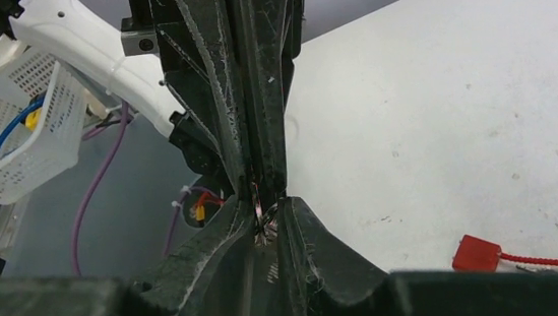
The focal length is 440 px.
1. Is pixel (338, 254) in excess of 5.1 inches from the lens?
No.
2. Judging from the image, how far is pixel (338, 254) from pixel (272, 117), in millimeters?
54
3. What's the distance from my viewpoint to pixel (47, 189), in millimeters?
811
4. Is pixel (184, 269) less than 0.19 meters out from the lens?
Yes.
